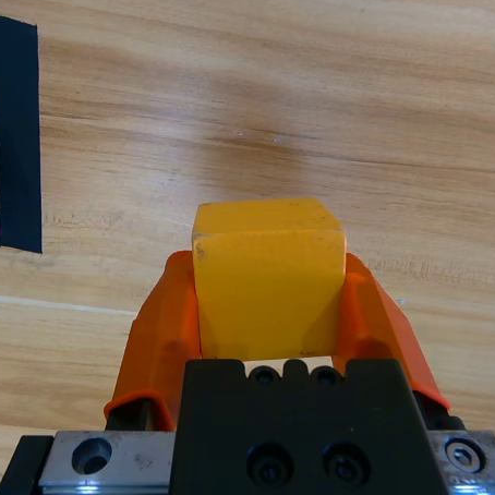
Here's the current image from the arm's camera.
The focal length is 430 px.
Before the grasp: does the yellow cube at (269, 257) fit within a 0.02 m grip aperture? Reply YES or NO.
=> NO
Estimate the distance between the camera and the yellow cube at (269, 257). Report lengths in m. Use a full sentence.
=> The yellow cube at (269, 257) lies at roughly 0.113 m from the camera.
